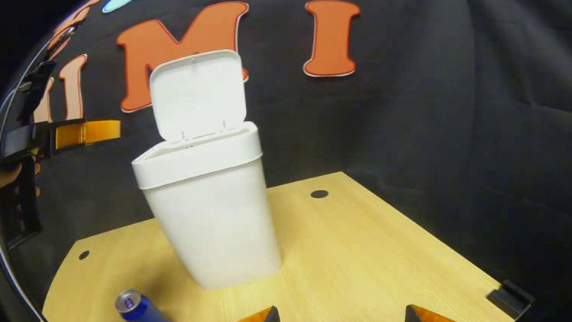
Depth check: is pixel (455,95) in front of the pale wooden desktop seen at (345,269) from the camera's point of view?
Answer:
No.
Distance from camera: which is greater, pixel (335,264) or pixel (473,204)? Reply in plain English.
Answer:
Between pixel (335,264) and pixel (473,204), the more distant from the lens is pixel (473,204).
How far from the camera would you say pixel (429,243) is? Reply in plain English.
Answer:
From the lens, pixel (429,243) is about 402 mm away.
Give the depth of pixel (496,144) relative to the camera. Reply in plain English.
Answer:
The range from the camera to pixel (496,144) is 503 mm.
